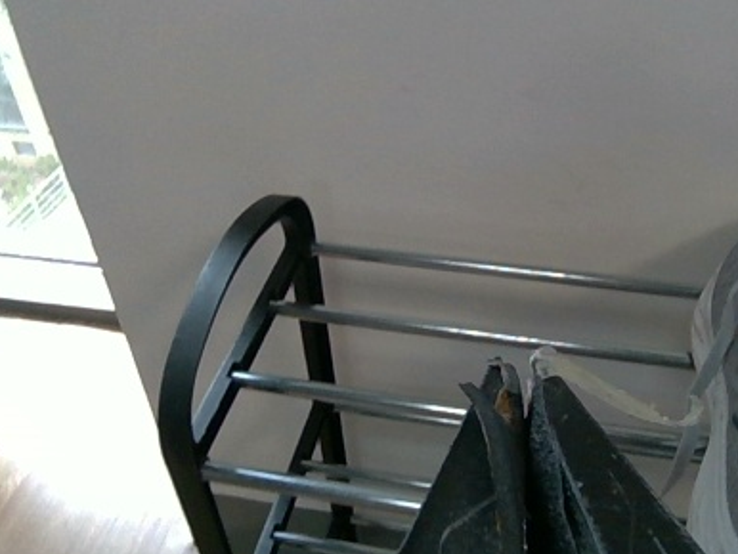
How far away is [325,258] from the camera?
1.785 feet

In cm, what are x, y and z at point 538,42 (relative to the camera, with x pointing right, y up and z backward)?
(9.4, 13.0, -40.9)

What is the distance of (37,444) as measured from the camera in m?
1.207

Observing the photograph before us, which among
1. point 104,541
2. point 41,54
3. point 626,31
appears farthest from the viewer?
point 104,541

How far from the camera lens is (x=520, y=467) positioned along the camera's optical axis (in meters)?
0.080

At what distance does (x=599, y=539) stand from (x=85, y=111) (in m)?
0.521

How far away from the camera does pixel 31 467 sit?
117.2 centimetres

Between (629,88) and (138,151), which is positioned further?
(138,151)

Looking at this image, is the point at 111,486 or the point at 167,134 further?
the point at 111,486

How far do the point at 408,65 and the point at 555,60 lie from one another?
85 millimetres

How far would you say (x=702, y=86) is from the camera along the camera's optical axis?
15.74 inches

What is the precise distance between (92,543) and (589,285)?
2.715 feet

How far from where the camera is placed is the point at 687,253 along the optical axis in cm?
46.2

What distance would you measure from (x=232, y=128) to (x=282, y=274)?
0.105m

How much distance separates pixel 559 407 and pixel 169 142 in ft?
1.557

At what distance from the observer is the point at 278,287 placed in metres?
0.471

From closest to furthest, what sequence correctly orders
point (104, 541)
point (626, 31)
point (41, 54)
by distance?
point (626, 31)
point (41, 54)
point (104, 541)

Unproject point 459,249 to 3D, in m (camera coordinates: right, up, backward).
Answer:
(0.061, 0.019, -0.505)

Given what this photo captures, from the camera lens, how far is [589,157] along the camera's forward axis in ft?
1.452

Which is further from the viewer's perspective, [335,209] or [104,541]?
[104,541]

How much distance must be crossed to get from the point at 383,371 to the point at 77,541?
0.646 meters

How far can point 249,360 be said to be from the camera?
0.437 metres

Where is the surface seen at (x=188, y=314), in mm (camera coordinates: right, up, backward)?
(-82, -17, -364)
